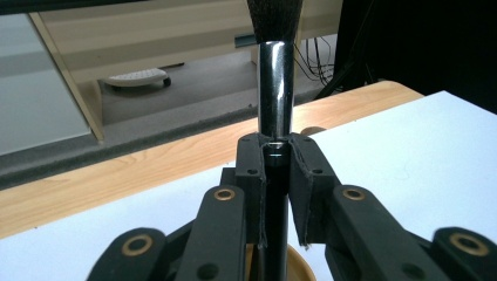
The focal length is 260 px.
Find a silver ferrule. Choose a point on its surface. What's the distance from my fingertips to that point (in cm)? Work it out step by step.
Where the fingertips would meet: at (270, 157), depth ~ 11.4 cm
Silver ferrule: at (274, 66), depth ~ 8.2 cm
Forward = object depth - fingertip depth = 8.2 - 11.4 = -3.2 cm
Right of the fingertips ~ -0.1 cm
Down from the fingertips ~ -3.1 cm
Straight-line distance = sqrt(forward**2 + right**2 + down**2) = sqrt((-3.2)**2 + (-0.1)**2 + (-3.1)**2) = 4.5 cm
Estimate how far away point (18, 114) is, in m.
1.066
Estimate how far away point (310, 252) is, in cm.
22.2
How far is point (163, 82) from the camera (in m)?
1.774
